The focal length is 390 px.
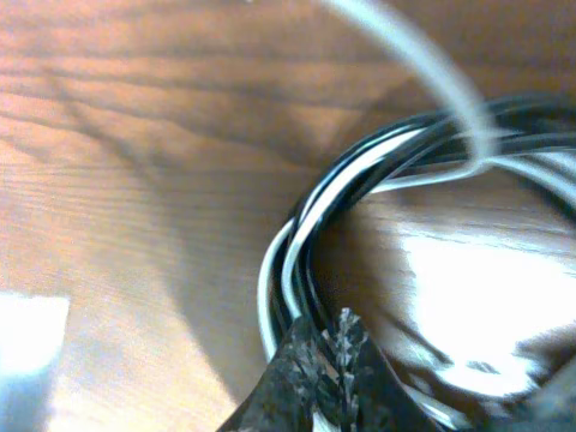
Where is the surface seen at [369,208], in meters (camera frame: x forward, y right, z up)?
(0.124, 0.026, 0.003)

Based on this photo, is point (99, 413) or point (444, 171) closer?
point (444, 171)

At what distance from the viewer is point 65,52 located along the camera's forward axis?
189mm

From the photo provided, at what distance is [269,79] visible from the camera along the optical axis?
0.434 ft

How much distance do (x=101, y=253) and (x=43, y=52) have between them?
10.5cm

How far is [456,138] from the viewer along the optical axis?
104 millimetres

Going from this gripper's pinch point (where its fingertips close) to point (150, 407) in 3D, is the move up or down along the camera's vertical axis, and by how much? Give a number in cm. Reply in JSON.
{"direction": "down", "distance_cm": 7.8}

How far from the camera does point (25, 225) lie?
0.258 metres

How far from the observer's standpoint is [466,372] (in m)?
0.120

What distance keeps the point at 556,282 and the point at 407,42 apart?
0.252 feet

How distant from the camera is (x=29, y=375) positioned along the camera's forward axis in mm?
116

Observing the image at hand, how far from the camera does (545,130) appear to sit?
0.091 meters

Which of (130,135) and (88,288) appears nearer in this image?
(130,135)

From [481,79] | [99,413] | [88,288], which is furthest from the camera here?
[99,413]

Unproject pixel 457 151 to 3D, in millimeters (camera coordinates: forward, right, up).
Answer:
(104, 47, 18)

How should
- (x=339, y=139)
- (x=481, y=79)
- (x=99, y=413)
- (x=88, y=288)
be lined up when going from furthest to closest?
1. (x=99, y=413)
2. (x=88, y=288)
3. (x=339, y=139)
4. (x=481, y=79)

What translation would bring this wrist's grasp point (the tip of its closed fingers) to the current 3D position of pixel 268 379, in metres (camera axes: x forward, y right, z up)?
(-0.029, -0.010, 0.007)

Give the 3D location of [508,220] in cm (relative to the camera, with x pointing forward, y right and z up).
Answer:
(10.2, 6.0, -0.1)

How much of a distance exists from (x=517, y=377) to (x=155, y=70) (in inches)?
6.67

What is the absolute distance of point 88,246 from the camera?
0.734ft

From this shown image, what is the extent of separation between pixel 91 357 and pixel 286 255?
186 millimetres

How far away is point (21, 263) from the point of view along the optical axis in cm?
27.6

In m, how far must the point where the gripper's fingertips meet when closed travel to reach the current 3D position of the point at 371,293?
0.044

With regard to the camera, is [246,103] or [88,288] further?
[88,288]

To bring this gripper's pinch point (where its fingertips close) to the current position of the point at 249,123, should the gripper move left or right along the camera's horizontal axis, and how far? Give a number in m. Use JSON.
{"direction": "left", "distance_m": 0.021}

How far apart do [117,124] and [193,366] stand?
12.2 centimetres

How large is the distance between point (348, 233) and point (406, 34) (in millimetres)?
63
